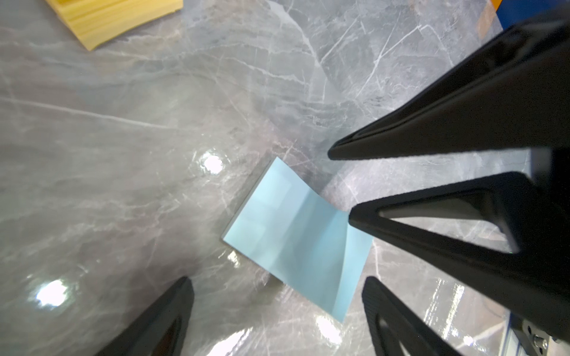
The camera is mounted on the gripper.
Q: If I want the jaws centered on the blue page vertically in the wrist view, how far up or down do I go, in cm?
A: Estimate: 0.8 cm up.
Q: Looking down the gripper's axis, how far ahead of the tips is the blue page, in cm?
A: It's 2.7 cm.
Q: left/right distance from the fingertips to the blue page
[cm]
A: 0.6 cm right or so.
